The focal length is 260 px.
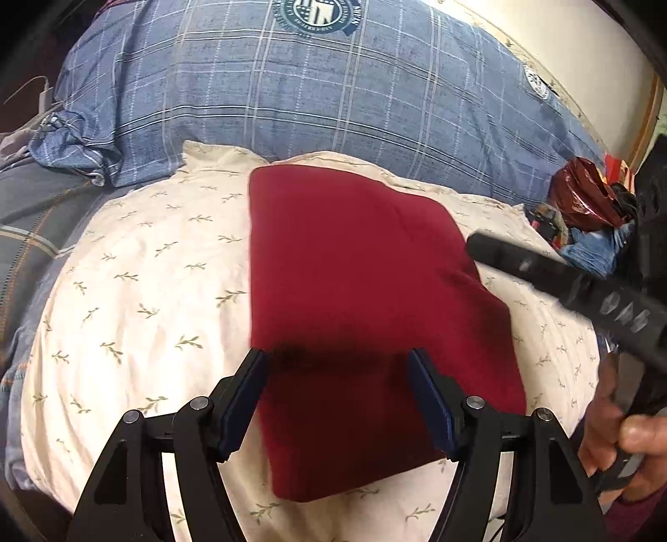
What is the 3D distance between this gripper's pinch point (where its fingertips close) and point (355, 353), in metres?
0.014

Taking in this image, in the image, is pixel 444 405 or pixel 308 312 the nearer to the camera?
pixel 444 405

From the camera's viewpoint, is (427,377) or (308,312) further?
(308,312)

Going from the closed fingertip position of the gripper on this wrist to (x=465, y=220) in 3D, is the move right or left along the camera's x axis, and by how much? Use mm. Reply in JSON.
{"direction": "right", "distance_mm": 199}

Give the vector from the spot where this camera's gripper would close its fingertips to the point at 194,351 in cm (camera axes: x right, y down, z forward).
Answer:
(-10.5, 1.5, 3.9)

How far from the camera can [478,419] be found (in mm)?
63

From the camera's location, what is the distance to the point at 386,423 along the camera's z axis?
4.99 inches

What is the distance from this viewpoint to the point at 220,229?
0.261 meters

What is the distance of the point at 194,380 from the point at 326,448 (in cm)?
10.5

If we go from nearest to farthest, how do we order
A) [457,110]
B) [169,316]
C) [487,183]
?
1. [169,316]
2. [457,110]
3. [487,183]

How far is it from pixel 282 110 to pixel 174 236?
0.281m

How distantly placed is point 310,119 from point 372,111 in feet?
0.376

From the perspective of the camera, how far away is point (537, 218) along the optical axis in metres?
0.550

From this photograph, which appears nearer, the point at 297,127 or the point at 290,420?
the point at 290,420

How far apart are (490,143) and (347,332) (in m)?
0.575

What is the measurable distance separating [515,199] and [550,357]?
54.3 centimetres

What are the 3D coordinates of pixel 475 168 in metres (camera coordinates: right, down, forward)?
(0.314, -0.263, 0.478)

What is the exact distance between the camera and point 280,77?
12.82 inches

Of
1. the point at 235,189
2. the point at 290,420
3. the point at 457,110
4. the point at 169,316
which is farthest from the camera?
the point at 457,110

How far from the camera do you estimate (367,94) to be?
37.3cm

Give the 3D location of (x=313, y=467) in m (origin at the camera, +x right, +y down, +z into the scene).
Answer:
(-0.011, 0.092, 0.108)

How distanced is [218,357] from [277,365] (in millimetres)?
67

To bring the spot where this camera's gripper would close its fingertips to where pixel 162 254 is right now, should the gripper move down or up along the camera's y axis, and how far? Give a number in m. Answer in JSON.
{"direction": "up", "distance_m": 0.066}

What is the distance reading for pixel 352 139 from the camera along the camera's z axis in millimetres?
413

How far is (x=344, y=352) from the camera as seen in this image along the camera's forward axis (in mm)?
139

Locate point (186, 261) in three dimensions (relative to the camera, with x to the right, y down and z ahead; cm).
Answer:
(-14.5, -2.3, 22.3)

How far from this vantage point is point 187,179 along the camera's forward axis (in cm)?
32.7
